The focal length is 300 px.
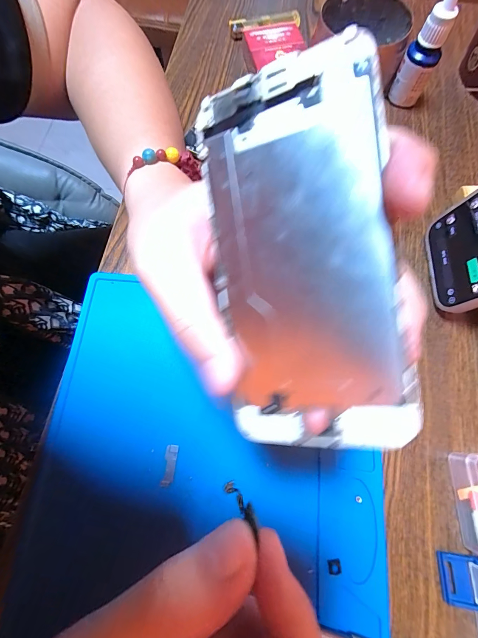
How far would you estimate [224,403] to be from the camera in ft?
0.685

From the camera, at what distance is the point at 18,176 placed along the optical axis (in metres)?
0.501

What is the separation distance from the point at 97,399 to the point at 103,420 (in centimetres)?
1.7

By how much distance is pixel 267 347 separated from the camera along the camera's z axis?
0.114 meters

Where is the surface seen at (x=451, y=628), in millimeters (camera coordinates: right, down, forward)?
(127, 185, 177)

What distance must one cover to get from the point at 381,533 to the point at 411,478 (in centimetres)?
4.1

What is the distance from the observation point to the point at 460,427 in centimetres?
21.1

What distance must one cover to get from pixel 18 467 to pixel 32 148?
489mm

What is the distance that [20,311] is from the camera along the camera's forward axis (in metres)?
0.327

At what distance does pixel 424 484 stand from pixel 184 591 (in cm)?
18.3

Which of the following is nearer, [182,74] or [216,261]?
[216,261]

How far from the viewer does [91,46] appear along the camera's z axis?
22.8 centimetres

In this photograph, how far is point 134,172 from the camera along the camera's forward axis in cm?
17.3

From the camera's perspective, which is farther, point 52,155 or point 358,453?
point 52,155

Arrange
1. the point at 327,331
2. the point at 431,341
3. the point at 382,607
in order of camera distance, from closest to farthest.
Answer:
the point at 327,331 → the point at 382,607 → the point at 431,341

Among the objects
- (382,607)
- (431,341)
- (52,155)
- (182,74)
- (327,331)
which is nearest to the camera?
(327,331)

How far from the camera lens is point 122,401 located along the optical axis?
0.220m

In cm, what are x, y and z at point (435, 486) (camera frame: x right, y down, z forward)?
(13.2, 11.2, 19.9)

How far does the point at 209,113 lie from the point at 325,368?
10.6 centimetres

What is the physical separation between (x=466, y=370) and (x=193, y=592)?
0.233 metres

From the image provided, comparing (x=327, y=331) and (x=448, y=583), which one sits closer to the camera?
(x=327, y=331)

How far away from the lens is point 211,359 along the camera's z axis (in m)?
0.114

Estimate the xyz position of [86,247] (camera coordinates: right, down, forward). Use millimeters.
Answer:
(-290, -136, 565)
